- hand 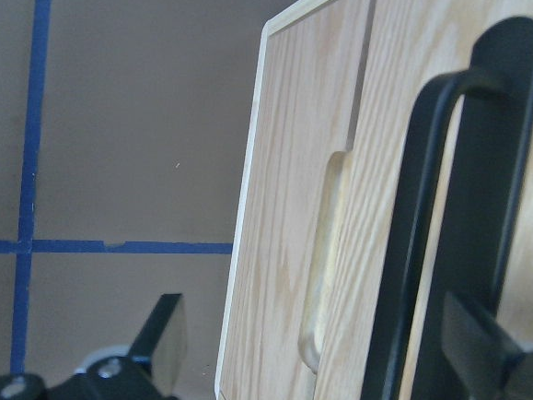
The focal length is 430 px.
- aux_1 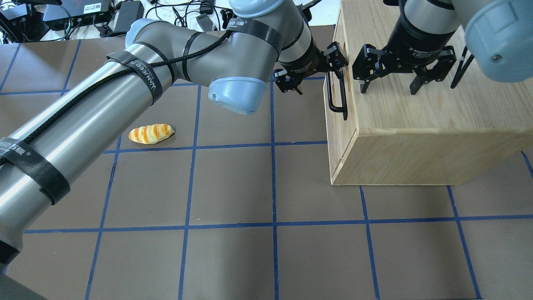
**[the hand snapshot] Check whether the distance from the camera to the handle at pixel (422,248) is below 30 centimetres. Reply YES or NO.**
YES.

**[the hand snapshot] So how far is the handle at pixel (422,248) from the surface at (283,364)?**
The distance is about 17.6 centimetres.

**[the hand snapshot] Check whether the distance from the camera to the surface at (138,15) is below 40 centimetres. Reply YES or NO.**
YES.

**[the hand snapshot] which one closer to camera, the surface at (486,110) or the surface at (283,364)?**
Should be the surface at (486,110).

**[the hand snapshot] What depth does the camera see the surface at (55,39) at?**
Its depth is about 31.5 centimetres.

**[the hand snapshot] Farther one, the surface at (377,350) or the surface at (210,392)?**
The surface at (210,392).

